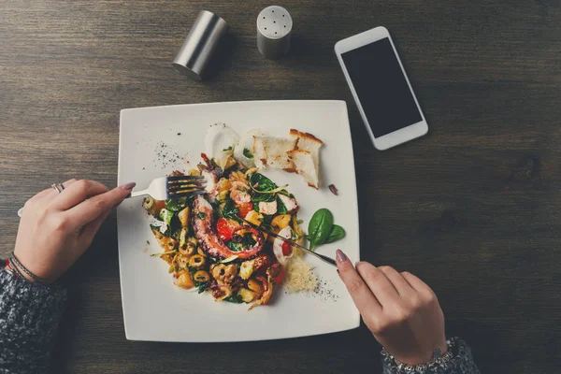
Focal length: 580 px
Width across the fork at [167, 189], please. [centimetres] 2.3
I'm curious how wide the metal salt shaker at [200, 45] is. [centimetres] 3.5
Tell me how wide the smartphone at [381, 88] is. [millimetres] 67
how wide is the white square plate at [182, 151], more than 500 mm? no
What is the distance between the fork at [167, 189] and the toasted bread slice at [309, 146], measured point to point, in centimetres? 16.4
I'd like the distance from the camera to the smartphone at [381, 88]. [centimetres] 68.2
